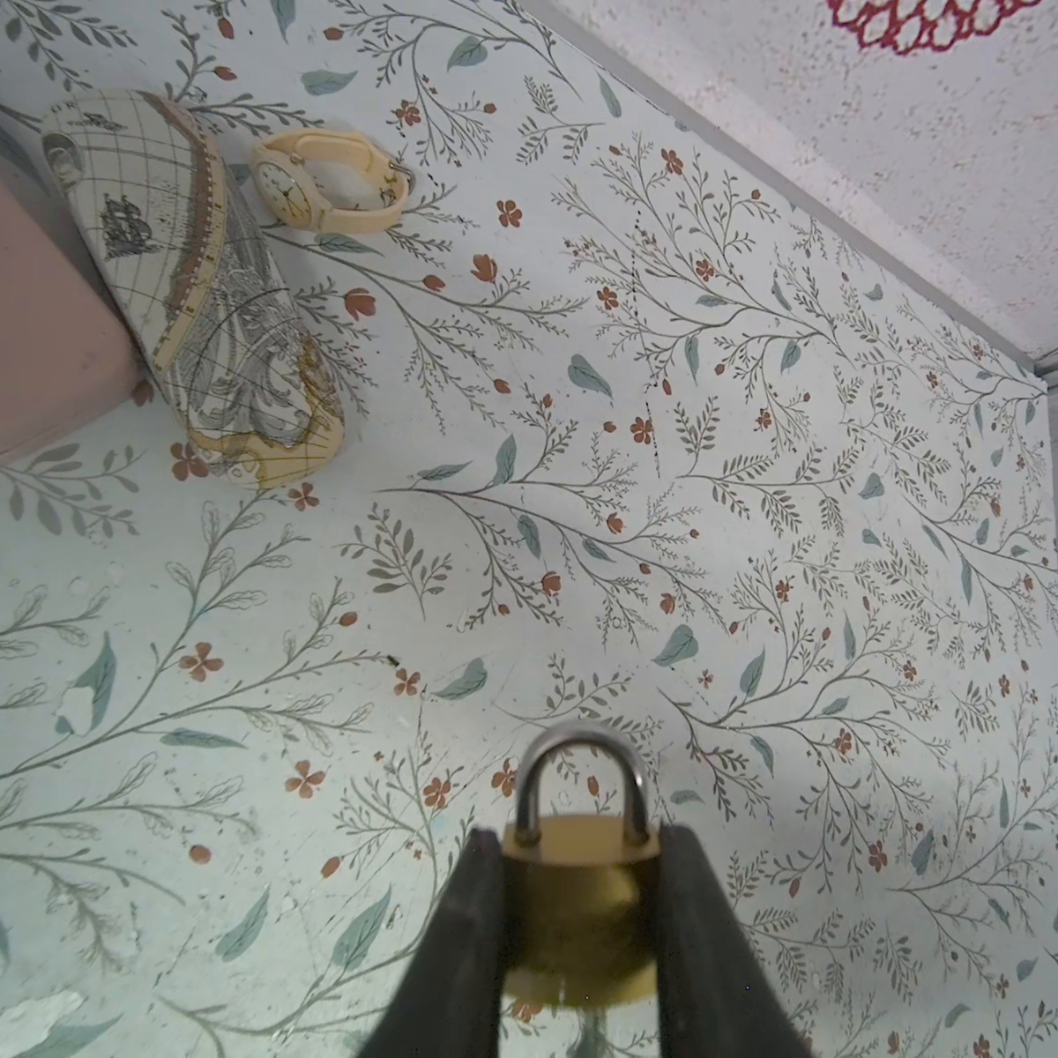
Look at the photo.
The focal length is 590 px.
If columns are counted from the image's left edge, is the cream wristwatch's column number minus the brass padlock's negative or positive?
negative

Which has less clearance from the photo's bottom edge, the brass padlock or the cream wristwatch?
the brass padlock

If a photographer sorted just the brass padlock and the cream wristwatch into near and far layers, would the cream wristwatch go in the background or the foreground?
the background

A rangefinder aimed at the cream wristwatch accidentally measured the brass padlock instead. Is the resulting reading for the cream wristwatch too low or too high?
too low

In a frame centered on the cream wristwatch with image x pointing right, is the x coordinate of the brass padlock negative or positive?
positive

